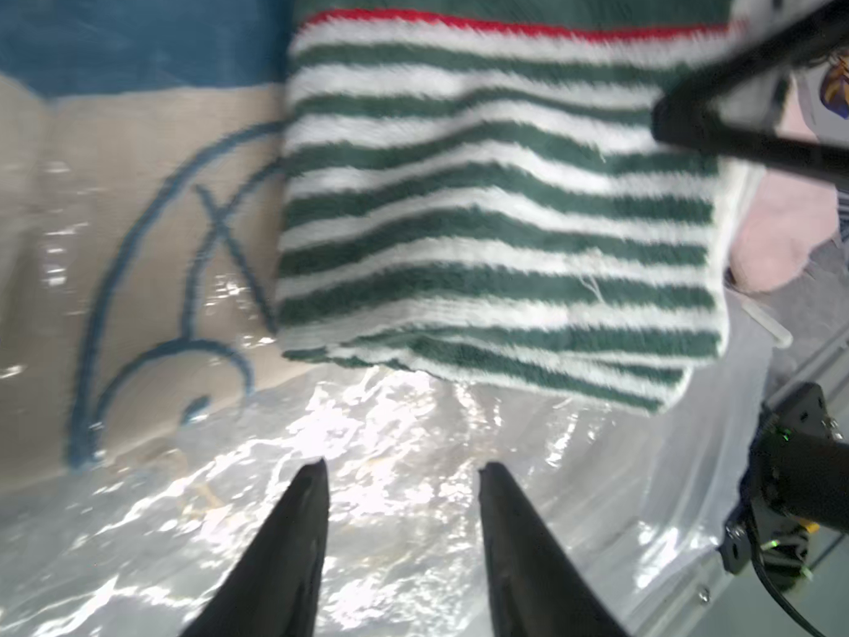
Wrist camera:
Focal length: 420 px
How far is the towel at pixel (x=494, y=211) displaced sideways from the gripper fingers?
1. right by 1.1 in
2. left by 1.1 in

1

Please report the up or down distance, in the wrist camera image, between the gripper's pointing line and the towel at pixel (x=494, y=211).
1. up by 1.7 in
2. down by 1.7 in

1

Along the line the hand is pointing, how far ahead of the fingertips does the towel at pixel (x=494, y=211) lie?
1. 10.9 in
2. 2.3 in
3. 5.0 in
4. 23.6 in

2

